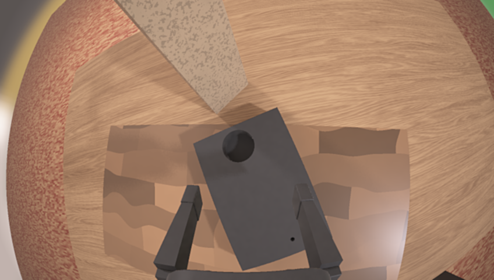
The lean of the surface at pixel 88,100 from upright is 90 degrees.
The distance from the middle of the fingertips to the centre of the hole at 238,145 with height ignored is 52 mm.
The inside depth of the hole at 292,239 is 9 mm.
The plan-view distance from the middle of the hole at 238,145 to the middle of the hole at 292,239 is 116 mm.
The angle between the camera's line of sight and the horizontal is 76 degrees.
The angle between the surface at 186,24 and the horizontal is 90 degrees.
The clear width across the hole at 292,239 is 5 mm.
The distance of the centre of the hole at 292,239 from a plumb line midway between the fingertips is 65 mm.
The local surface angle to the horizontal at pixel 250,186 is 0 degrees.
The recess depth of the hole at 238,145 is 20 mm.
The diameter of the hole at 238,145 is 36 mm.
